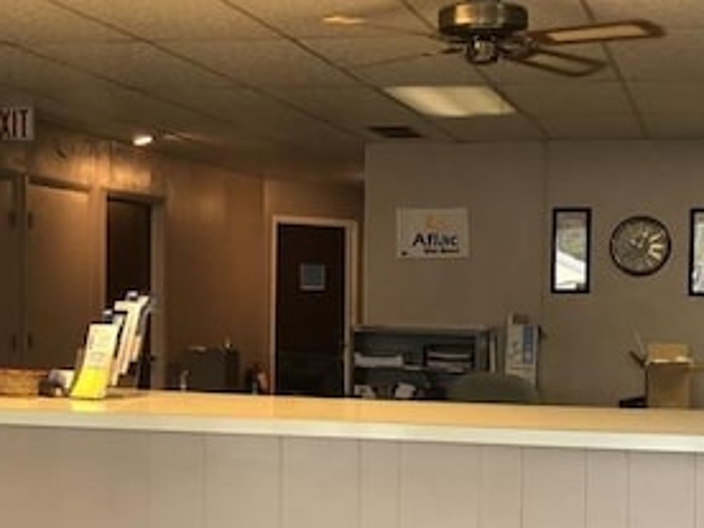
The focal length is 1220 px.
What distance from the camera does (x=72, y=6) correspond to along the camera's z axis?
14.2 feet

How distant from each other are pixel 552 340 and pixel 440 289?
775 mm

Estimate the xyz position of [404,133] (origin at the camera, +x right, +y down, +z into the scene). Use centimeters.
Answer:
(31, -76, 727)

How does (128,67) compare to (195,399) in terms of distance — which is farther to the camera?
(128,67)

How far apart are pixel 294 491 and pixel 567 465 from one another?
0.64m

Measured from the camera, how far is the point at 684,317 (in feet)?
23.2

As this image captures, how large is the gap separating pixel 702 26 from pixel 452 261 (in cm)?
342

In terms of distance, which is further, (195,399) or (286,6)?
(286,6)

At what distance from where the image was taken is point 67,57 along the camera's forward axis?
5269 millimetres

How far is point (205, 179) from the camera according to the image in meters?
9.46

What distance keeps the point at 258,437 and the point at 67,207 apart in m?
5.23

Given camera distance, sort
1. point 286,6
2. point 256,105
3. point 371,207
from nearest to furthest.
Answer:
point 286,6 → point 256,105 → point 371,207

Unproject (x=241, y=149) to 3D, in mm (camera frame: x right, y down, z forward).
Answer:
(-732, -756, 8295)

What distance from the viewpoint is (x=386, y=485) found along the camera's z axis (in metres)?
2.74

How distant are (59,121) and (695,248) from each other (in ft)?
12.5

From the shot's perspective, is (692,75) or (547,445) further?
(692,75)

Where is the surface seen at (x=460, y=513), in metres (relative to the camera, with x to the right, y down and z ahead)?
(0.24, 0.56, 2.69)

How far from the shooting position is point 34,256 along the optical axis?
24.3ft

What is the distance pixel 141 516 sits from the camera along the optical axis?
291 centimetres

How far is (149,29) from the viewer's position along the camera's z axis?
15.2 ft

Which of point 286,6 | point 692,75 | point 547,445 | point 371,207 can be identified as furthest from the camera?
point 371,207

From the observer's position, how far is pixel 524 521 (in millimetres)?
2649

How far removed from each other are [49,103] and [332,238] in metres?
4.48
